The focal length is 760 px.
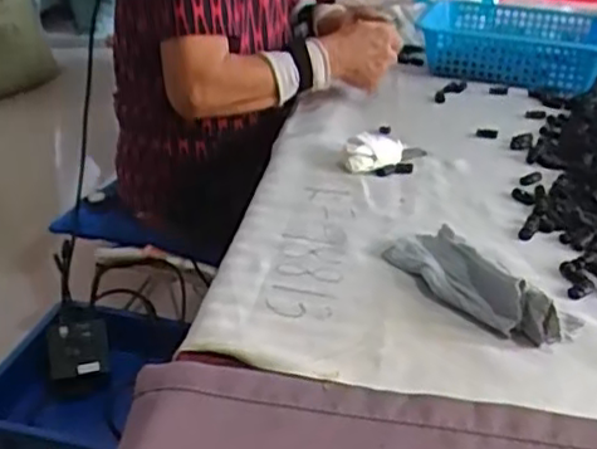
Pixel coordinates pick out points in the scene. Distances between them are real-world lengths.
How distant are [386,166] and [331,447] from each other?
1.433ft

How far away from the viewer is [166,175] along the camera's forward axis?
43.85 inches

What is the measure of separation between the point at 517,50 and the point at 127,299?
698 millimetres

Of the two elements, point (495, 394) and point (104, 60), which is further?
point (104, 60)

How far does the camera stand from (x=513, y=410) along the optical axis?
523 millimetres

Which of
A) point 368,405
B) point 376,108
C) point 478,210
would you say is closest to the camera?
point 368,405

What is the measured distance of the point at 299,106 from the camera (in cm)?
105.1

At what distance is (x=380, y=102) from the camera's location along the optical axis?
1.124 meters

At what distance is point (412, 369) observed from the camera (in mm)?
569

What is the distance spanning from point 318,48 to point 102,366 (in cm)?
50.1

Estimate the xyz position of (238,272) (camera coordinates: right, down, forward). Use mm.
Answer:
(-53, 42, 665)

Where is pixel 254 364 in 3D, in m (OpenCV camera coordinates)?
(-0.033, 0.103, 0.561)

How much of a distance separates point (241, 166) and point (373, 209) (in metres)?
0.386

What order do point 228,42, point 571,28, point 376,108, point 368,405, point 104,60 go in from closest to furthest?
point 368,405 < point 228,42 < point 376,108 < point 571,28 < point 104,60

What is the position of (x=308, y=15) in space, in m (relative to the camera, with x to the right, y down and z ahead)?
(0.016, -0.331, 1.217)

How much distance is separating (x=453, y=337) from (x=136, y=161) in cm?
63.8

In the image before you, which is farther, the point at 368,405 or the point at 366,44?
the point at 366,44

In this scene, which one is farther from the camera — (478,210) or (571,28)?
(571,28)

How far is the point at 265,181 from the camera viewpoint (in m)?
0.830

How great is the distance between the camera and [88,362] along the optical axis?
96.7 centimetres

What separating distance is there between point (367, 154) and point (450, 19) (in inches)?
21.87

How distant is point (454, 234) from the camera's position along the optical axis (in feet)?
2.322

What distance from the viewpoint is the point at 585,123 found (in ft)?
3.189
